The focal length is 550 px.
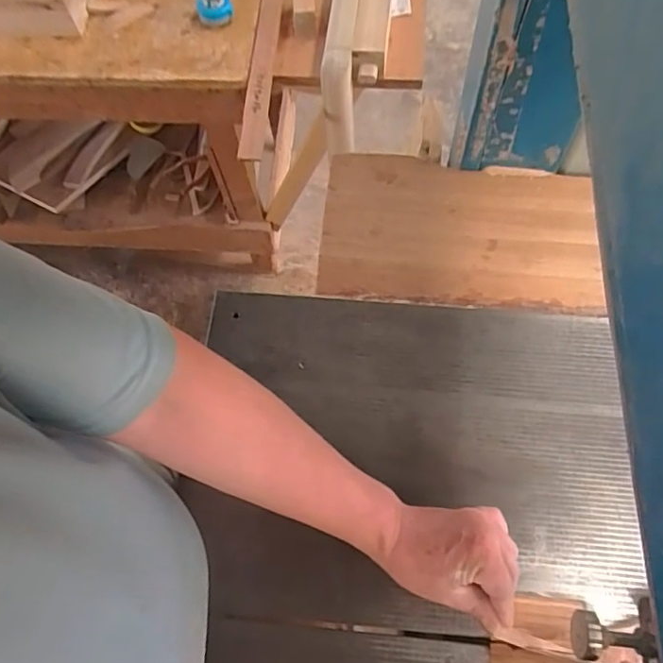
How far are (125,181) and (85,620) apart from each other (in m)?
1.32

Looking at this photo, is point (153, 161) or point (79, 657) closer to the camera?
point (79, 657)

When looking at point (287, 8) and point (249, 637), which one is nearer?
point (249, 637)

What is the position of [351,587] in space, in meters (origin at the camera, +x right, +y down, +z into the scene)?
(0.019, 0.234, 0.474)

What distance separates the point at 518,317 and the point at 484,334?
41mm

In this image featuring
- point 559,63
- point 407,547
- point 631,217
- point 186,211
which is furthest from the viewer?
point 186,211

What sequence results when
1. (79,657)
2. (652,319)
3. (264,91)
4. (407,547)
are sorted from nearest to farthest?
1. (652,319)
2. (79,657)
3. (407,547)
4. (264,91)

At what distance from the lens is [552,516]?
19.43 inches

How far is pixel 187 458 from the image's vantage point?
377 millimetres

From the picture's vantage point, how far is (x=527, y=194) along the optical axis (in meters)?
0.66

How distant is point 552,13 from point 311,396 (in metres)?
0.41

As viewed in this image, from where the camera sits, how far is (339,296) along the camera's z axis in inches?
23.81

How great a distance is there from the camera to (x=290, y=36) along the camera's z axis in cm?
92.5

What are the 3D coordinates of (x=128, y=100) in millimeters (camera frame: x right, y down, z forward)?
(-366, -412, 1059)

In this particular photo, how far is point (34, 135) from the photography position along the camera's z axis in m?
1.42

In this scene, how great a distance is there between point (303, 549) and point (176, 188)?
3.700 feet

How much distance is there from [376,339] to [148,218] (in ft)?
3.28

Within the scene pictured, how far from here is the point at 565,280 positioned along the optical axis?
60.5 cm

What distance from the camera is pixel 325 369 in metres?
0.57

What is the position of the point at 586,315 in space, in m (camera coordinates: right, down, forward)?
(0.276, -0.015, 0.587)

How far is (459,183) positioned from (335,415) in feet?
1.05

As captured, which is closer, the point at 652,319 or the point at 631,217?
the point at 652,319

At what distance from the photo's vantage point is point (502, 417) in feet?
1.77
